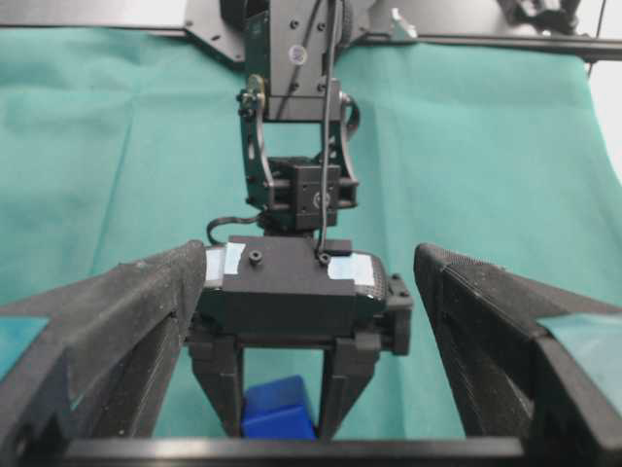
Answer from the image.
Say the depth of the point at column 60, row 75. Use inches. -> 24.3 in
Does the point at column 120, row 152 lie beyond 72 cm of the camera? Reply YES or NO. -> NO
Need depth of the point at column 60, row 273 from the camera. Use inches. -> 18.8 in
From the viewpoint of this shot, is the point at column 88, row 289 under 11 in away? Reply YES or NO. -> YES
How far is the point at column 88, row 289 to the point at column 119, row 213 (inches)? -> 16.4 in
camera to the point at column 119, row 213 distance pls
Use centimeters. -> 51.7 cm
